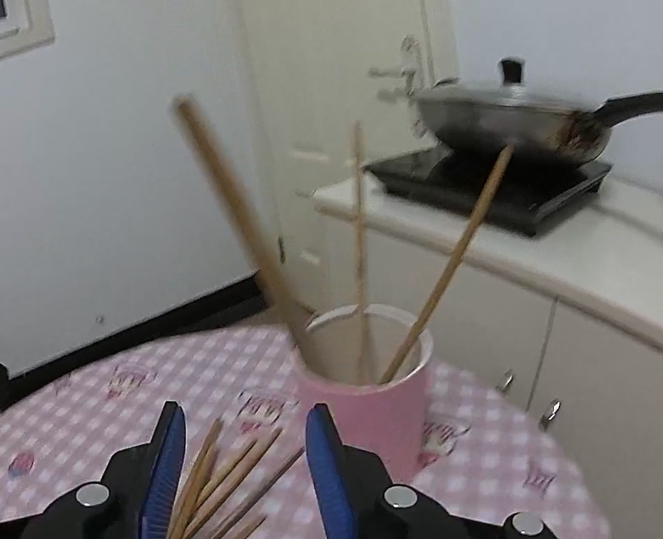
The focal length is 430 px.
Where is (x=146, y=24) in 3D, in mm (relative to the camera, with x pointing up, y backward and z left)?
(921, -1299, 618)

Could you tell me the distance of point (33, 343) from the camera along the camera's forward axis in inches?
53.48

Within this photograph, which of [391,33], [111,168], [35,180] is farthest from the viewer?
[111,168]

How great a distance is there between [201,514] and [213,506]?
1.0 cm

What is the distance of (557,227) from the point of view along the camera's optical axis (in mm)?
489

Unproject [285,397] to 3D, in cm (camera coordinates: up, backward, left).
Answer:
(-11.0, -36.1, 3.7)

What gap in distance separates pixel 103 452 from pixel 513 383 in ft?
1.42

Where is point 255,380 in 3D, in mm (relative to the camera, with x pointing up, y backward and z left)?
(-102, -385, 69)

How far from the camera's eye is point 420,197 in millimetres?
575

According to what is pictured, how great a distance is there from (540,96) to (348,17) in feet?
2.23

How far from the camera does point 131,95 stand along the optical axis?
1.36 metres

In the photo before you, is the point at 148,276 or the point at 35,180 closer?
the point at 35,180

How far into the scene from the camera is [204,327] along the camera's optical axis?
5.749 feet

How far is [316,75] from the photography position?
4.177ft

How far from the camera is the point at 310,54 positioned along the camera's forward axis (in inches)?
49.10

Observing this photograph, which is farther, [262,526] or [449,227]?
[449,227]

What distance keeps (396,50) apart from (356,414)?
1.01 metres

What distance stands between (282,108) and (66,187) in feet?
2.69

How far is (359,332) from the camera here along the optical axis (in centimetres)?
27.7

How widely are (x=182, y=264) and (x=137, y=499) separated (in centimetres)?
170.8

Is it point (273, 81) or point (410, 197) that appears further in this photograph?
point (273, 81)

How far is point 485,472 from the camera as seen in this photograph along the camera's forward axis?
0.895ft

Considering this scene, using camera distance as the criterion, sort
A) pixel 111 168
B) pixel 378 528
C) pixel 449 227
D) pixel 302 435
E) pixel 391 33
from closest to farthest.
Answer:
pixel 378 528, pixel 302 435, pixel 449 227, pixel 391 33, pixel 111 168
